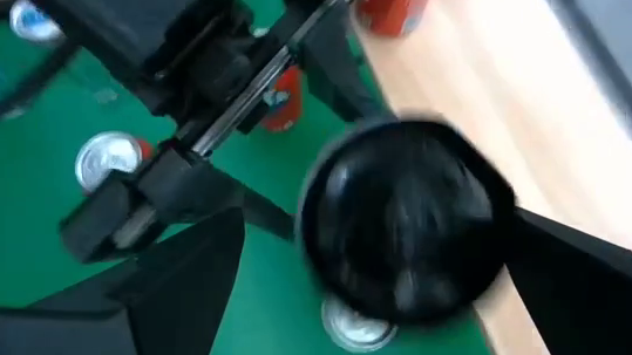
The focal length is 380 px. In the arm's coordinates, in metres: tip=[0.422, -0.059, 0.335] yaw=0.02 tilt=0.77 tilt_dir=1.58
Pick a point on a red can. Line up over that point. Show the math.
Red can: at (393, 4)
Spot straight below the gripper: (378, 225)
Gap right in the picture ~ 0.033 m
Gap up in the picture ~ 0.221 m
Picture right, in the arm's axes = (cos(yaw), sin(yaw)) = (cos(0.02), sin(0.02)) = (1.000, 0.020)
Picture up, in the arm's axes = (-sin(yaw), cos(yaw)) = (-0.020, 1.000)
Move = gap right * picture right + gap up * picture up = 0.033 * (1.000, 0.020) + 0.221 * (-0.020, 1.000) = (0.029, 0.222) m
Goal = tip + move = (0.422, -0.059) + (0.029, 0.222) = (0.451, 0.163) m
Distance to move = sqrt(0.029**2 + 0.222**2) = 0.224 m
Lined up before moving (within 0.02 m)? 0.224 >= 0.02, so no
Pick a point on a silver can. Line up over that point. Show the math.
Silver can: at (361, 334)
Spot straight below the gripper: (378, 225)
Gap right in the picture ~ 0.007 m, ignoring height (the point only appears left of the landing spot because of the viewpoint)
Gap up in the picture ~ -0.034 m
Picture right, in the arm's axes = (cos(yaw), sin(yaw)) = (cos(0.02), sin(0.02)) = (1.000, 0.020)
Picture up, in the arm's axes = (-sin(yaw), cos(yaw)) = (-0.020, 1.000)
Move = gap right * picture right + gap up * picture up = 0.007 * (1.000, 0.020) + (-0.034) * (-0.020, 1.000) = (0.008, -0.034) m
Goal = tip + move = (0.422, -0.059) + (0.008, -0.034) = (0.430, -0.093) m
Distance to move = sqrt(0.008**2 + (-0.034)**2) = 0.035 m
Lined up before moving (within 0.02 m)? 0.035 >= 0.02, so no
